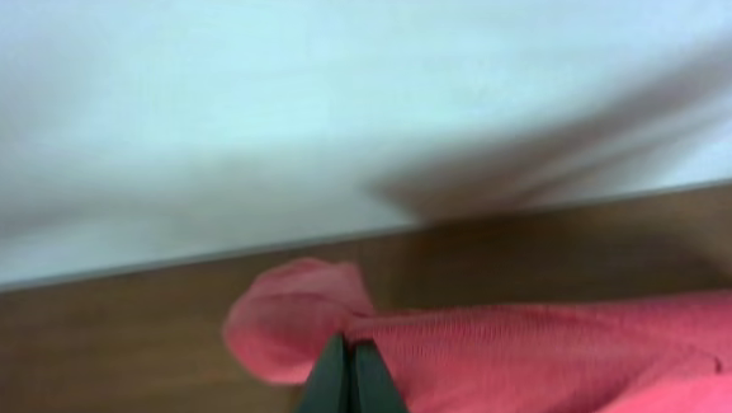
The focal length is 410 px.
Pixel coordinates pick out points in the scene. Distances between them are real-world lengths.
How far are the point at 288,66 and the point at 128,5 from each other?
0.329 feet

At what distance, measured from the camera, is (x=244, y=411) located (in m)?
0.414

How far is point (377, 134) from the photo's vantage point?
36.5cm

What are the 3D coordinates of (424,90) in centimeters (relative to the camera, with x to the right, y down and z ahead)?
(4.6, -9.2, 33.0)

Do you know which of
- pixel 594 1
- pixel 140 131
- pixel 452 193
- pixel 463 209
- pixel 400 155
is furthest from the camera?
pixel 463 209

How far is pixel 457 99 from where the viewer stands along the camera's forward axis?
34.6 centimetres

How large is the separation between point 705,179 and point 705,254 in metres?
0.119

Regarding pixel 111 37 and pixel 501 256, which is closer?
pixel 111 37

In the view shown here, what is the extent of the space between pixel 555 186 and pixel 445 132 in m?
0.210

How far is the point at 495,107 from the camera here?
0.363m

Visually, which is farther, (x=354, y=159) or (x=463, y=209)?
(x=463, y=209)

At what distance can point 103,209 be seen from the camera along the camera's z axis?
378 millimetres

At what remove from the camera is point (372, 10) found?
261mm

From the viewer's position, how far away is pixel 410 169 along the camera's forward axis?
16.61 inches

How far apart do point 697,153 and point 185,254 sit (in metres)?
0.629

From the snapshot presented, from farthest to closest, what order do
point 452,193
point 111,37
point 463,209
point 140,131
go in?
point 463,209 → point 452,193 → point 140,131 → point 111,37

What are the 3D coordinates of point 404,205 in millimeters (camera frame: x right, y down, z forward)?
(44, -1, 482)

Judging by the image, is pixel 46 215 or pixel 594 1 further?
pixel 46 215

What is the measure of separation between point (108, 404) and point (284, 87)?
37.2 cm

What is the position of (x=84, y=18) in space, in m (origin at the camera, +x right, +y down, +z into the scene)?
(-0.162, -0.108, 0.230)

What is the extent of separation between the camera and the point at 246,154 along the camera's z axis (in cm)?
35.3

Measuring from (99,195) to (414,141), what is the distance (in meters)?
0.289

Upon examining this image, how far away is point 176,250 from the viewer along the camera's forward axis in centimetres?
47.1
